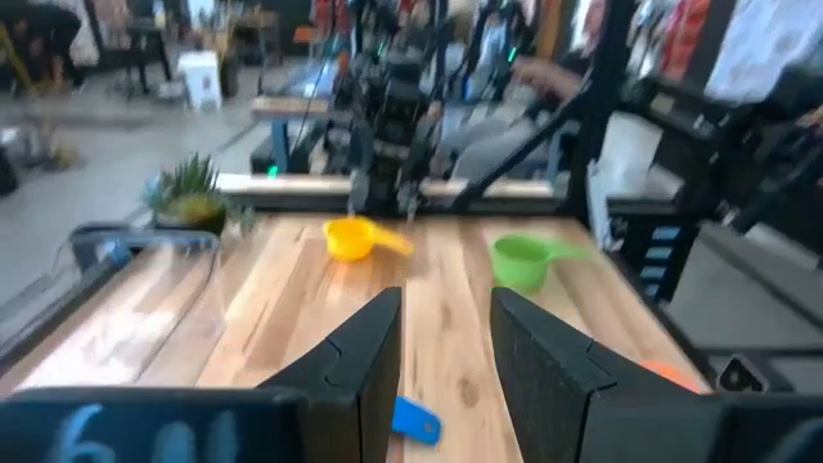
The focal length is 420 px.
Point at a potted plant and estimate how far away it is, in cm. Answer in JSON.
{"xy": [184, 199], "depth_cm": 62.4}
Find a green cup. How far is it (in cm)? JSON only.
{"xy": [524, 255], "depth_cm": 60.0}
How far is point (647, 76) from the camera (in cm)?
85.2
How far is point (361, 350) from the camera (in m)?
0.070
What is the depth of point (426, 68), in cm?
57.4
